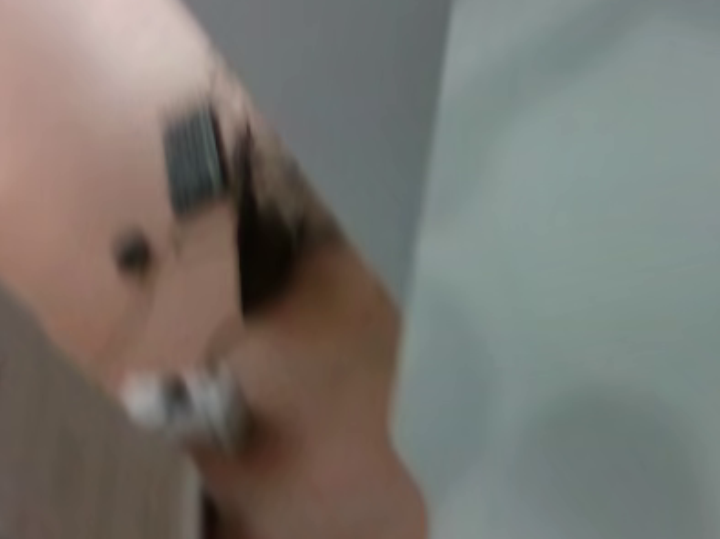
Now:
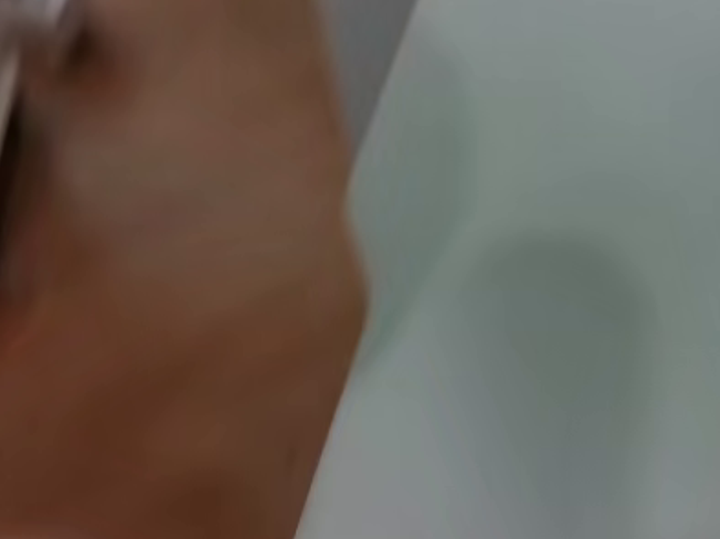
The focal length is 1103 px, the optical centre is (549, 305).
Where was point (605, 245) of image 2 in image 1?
[653, 361]
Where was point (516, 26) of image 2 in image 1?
[527, 198]
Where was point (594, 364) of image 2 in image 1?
[669, 477]
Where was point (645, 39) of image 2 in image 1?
[647, 165]
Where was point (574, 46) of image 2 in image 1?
[583, 195]
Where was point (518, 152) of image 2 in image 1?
[552, 305]
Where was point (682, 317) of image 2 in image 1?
out of view
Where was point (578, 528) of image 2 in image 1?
out of view
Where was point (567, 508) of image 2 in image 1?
out of view
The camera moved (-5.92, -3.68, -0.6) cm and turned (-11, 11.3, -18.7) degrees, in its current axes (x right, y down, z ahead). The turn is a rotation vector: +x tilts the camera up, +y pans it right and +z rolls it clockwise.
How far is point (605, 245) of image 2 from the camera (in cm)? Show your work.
Same point in image 1: (653, 361)
Lens distortion: small
Without the rotation = (653, 361) rotated by (11, -11.3, 18.7) degrees = (449, 146)
Parallax in x = 449 − 605 = -156 px
Pixels from centre = 449 − 549 = -100 px
Depth = (focal length × move right − pixels from centre × move ahead) ÷ parallax = (1103 × (-5.92) − (-100) × (-0.6)) ÷ (-156) = (-6529.76 − 60) ÷ (-156) = -6589.76 ÷ (-156) = 42.2 cm
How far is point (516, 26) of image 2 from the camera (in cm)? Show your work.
Same point in image 1: (527, 198)
Lens distortion: small
Without the rotation = (527, 198) rotated by (11, -11.3, 18.7) degrees = (378, -62)
Parallax in x = 378 − 516 = -138 px
Pixels from centre = 378 − 549 = -171 px
Depth = (focal length × move right − pixels from centre × move ahead) ÷ parallax = (1103 × (-5.92) − (-171) × (-0.6)) ÷ (-138) = (-6529.76 − 102.6) ÷ (-138) = -6632.36 ÷ (-138) = 48.1 cm
